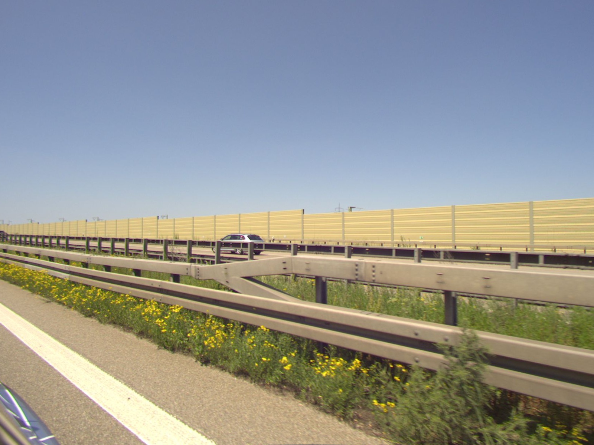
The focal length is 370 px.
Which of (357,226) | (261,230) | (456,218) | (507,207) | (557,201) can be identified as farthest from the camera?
(261,230)

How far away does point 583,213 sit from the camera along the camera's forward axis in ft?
70.0

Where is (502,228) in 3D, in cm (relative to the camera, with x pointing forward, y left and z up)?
(2437, -1377, -42)

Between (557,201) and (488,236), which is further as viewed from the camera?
(488,236)

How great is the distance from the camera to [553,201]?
73.4ft

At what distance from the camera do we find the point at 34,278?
9.38 m

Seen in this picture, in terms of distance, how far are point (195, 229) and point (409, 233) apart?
1217 inches

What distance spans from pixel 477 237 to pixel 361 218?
9.73 m

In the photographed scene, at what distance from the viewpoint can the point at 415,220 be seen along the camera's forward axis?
28.6m

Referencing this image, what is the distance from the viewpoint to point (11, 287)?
9746 millimetres

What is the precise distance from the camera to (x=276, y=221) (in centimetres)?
3949

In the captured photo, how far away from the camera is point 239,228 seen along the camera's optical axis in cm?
4370

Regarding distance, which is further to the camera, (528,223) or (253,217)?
(253,217)

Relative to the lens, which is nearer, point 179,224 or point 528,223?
point 528,223

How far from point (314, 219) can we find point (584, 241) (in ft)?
69.5

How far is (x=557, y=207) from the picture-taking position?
2226cm

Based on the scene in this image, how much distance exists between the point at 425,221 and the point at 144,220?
154ft

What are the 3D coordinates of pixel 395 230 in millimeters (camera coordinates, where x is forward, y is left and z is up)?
(29828, -8038, -660)

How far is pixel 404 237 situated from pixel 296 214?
1214 centimetres

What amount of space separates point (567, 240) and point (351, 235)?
52.4ft

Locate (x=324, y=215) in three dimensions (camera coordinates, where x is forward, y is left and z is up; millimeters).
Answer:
(34948, -2623, 619)

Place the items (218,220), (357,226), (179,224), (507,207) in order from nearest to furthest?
(507,207), (357,226), (218,220), (179,224)

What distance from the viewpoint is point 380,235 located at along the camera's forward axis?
3078 cm
